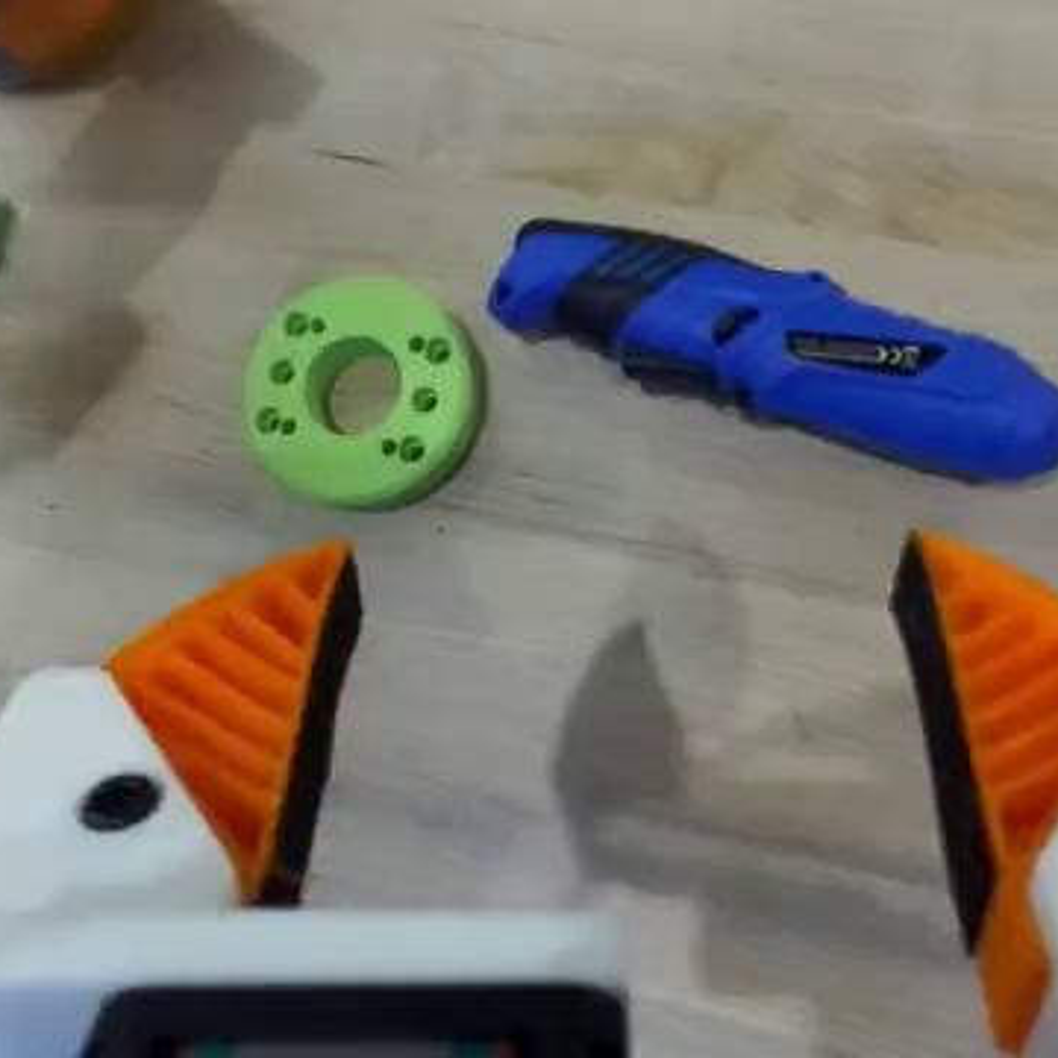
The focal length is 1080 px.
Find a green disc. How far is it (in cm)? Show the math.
Position in the image: (348, 321)
Opposite edges: (245, 393), (480, 393)
Size in pixels = 480 - 245 = 235 px
True size ~ 9.0 cm
Depth = focal length * true size / size in pixels = 1080 * 9.0 / 235 = 41.4 cm
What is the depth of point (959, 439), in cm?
35.1
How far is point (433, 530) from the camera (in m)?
0.407
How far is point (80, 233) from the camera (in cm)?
45.3
